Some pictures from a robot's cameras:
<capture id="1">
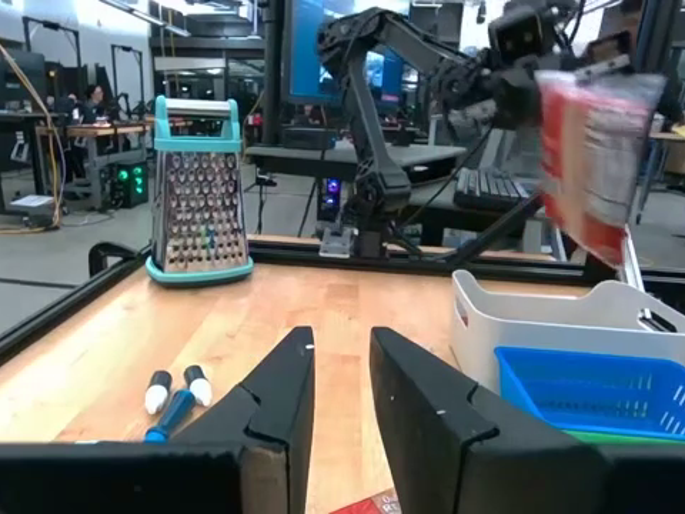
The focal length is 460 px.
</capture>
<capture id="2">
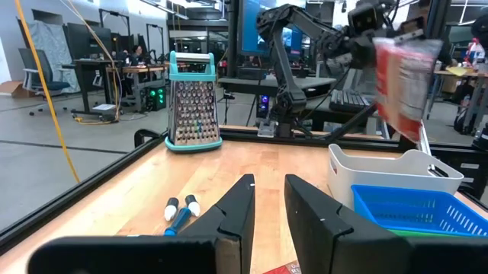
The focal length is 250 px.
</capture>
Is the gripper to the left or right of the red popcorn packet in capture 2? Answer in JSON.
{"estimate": "left"}
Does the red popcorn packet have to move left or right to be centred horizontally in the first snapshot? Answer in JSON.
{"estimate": "left"}
